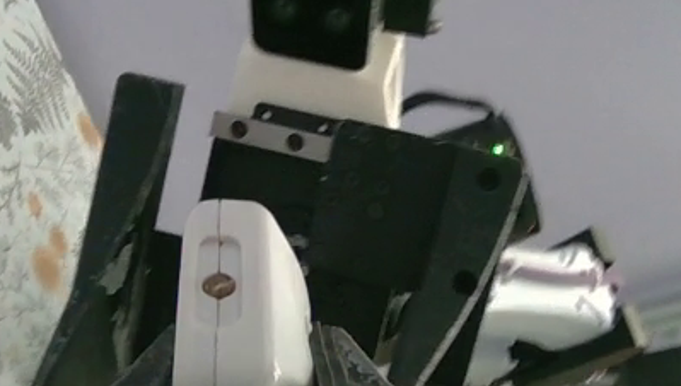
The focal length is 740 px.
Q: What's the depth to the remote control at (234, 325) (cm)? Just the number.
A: 10.6
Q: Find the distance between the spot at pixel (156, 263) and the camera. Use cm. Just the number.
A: 24.3
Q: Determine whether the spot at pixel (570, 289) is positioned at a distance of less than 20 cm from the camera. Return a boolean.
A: false
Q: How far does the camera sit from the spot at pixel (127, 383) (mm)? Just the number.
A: 102
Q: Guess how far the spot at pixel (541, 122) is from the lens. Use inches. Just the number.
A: 31.8
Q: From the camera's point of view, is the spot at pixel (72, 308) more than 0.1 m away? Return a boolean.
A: true
